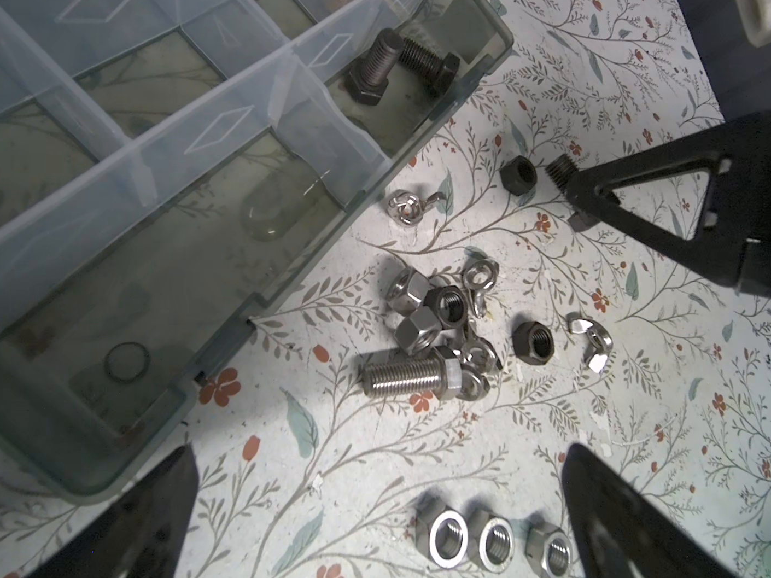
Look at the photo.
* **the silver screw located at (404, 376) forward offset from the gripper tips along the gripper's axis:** 7.7 cm
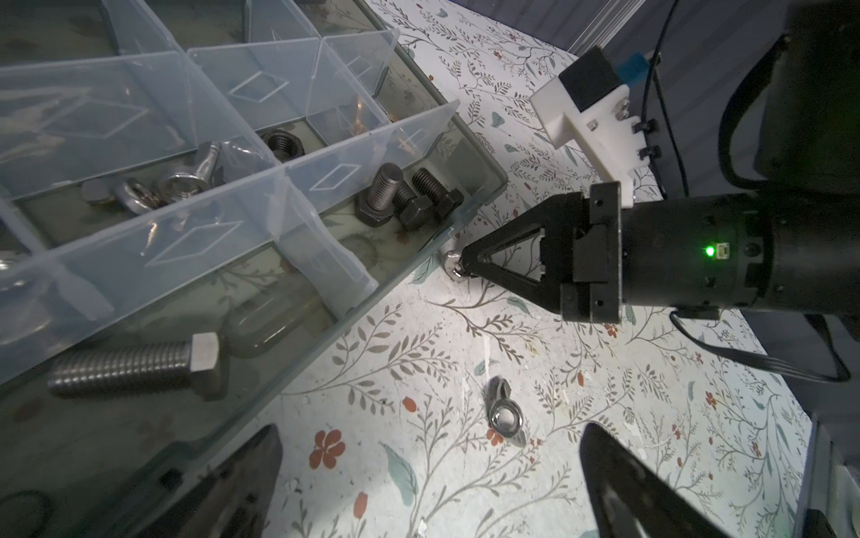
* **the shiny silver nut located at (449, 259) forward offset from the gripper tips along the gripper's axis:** 13.7 cm
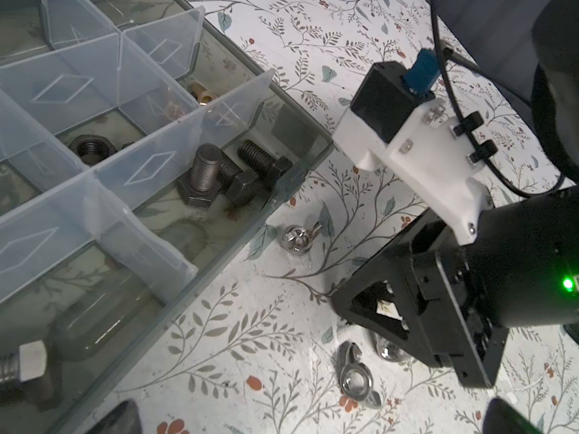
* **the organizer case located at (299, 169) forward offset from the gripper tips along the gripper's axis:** 15.3 cm
